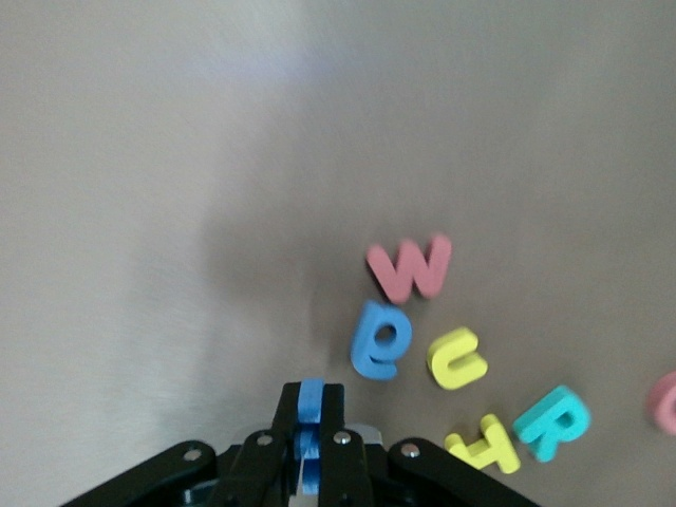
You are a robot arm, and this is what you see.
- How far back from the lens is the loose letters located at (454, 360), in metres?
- 0.191 m
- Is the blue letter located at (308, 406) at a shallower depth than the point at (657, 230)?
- Yes
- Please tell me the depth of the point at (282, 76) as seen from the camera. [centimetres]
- 15.5 cm
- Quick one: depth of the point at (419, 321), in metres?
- 0.187 m
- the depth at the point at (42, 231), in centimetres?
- 15.9 cm
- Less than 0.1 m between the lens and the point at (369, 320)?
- No
